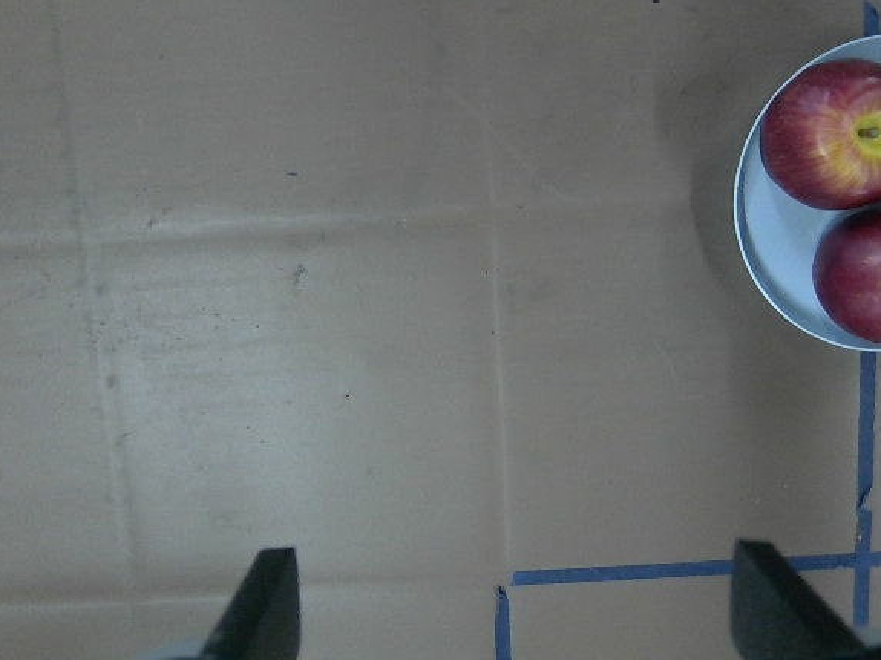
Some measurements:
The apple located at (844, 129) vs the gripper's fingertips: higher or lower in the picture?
higher
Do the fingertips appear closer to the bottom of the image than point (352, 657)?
no
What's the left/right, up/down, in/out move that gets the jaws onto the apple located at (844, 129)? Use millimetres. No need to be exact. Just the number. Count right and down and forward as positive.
(180, -126, 211)
